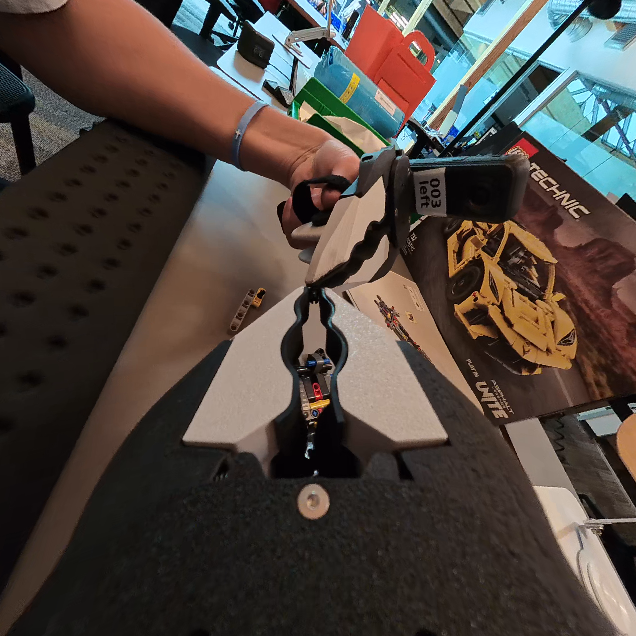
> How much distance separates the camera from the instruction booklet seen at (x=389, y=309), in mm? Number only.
409
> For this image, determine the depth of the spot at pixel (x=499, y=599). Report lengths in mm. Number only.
39
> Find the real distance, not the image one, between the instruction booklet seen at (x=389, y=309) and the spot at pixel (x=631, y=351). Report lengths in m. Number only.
0.27
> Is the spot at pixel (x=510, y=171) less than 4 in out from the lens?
No.
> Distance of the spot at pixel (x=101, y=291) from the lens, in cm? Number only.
17
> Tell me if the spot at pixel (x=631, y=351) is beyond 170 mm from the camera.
Yes.
